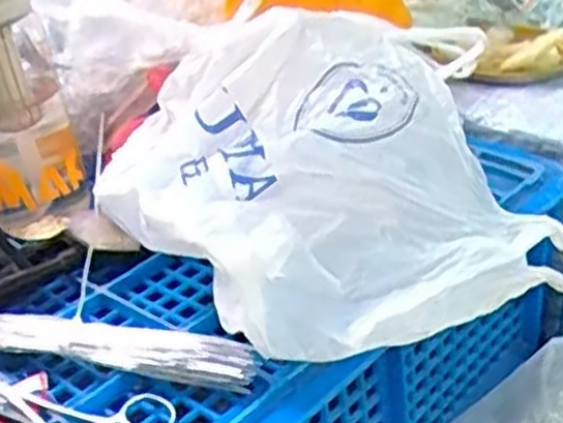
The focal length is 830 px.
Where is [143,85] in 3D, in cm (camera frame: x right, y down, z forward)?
(-10.7, -9.8, 64.0)

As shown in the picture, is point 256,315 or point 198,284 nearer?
point 256,315

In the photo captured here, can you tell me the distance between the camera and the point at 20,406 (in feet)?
1.566

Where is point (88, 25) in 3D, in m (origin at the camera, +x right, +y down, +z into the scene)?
(-0.147, -0.141, 0.629)

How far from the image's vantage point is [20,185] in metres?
0.668

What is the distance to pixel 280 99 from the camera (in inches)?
20.79

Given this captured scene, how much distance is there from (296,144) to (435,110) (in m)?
0.093

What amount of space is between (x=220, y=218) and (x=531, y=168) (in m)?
0.289

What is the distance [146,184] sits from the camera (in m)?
0.500

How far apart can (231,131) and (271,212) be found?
6.9 cm

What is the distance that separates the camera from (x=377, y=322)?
1.554ft

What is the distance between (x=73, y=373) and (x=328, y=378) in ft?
0.510

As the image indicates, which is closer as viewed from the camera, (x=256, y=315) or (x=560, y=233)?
(x=256, y=315)

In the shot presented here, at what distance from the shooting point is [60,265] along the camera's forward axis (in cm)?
58.8

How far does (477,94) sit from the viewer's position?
0.751m

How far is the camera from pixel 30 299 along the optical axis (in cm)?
58.4

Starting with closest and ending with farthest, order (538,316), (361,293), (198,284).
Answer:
(361,293)
(198,284)
(538,316)

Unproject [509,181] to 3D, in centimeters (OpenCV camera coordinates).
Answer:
(17.1, -2.2, 61.7)

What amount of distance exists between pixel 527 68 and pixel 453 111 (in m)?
0.275

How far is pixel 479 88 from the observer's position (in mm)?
757

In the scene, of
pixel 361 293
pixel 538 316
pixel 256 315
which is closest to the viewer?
pixel 256 315

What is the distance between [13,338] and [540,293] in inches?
16.22

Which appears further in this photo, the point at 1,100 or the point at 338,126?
the point at 1,100
